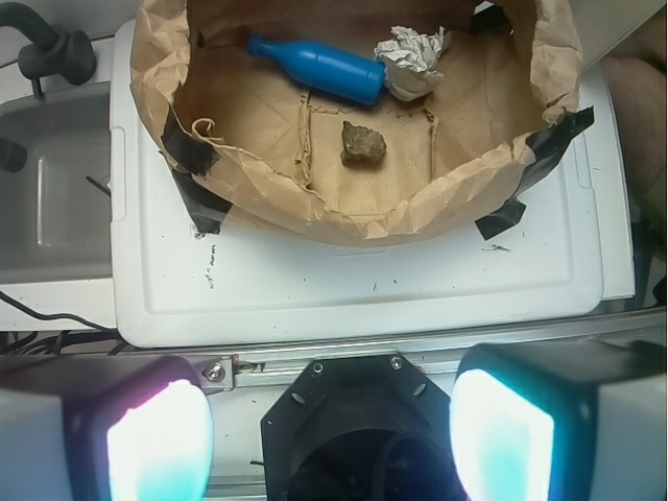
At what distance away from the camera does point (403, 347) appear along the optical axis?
0.302 metres

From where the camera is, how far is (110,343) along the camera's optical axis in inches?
12.63

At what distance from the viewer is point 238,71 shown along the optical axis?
303 mm

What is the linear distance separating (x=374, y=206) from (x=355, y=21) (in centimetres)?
16.7

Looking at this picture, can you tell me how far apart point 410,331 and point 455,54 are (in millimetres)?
244

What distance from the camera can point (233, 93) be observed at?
30.3 centimetres

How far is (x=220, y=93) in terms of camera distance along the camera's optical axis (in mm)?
302

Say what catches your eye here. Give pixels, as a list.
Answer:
- white counter (366,282)

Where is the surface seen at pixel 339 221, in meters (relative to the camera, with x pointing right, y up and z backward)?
(0.012, 0.018, -0.186)

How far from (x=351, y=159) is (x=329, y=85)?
0.213ft

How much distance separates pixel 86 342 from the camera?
322mm

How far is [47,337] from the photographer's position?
32.4 cm

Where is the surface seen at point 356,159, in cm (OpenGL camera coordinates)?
(3.3, 8.2, -29.1)

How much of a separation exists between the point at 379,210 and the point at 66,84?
0.343 metres

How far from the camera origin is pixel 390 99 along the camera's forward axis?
300mm
